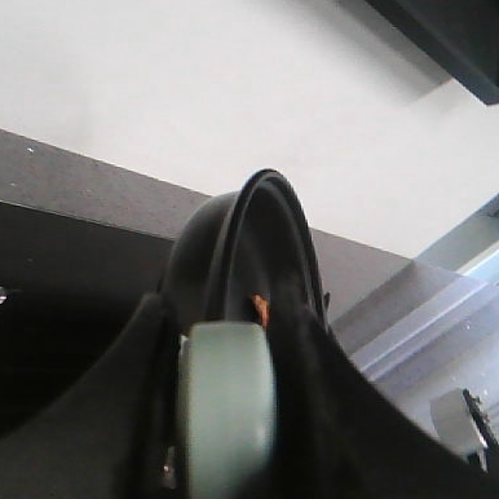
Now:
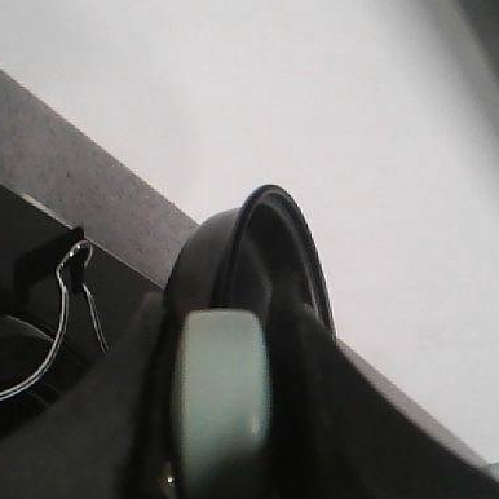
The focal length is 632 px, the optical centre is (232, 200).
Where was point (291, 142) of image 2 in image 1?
[45, 21]
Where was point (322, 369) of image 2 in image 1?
on the gripper
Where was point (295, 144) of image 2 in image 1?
[49, 21]
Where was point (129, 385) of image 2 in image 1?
on the gripper
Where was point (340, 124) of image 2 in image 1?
out of view
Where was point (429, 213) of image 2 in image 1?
[216, 52]
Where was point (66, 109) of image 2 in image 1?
out of view
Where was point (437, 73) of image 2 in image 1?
out of view
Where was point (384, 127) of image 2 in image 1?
out of view
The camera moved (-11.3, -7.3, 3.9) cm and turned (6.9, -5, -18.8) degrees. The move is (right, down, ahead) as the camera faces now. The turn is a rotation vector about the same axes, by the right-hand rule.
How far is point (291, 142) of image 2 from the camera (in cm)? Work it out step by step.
Same point in image 1: (45, 21)
Lens distortion: small
Corrected for the turn = (45, 21) rotated by (-6.9, 5, 18.8) degrees = (159, 63)
Shift in x = 159 - 291 = -132 px
Pixels from centre = 159 - 232 = -73 px
Depth = (focal length * move right - pixels from centre * move ahead) / shift = (632 * (-11.3) - (-73) * 3.9) / (-132) = (-7141.6 - (-284.7)) / (-132) = -6856.9 / (-132) = 51.9 cm
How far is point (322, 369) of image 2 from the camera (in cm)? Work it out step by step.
Same point in image 1: it moves with the camera, so can't triangulate
Estimated depth: about 9.0 cm
